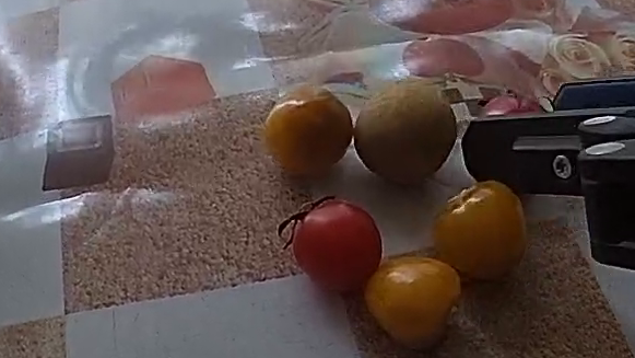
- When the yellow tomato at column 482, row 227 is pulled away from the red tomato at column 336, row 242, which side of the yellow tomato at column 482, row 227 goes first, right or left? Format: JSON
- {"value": "right"}
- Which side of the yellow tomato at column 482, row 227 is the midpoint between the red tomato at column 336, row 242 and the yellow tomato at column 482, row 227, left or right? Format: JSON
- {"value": "left"}
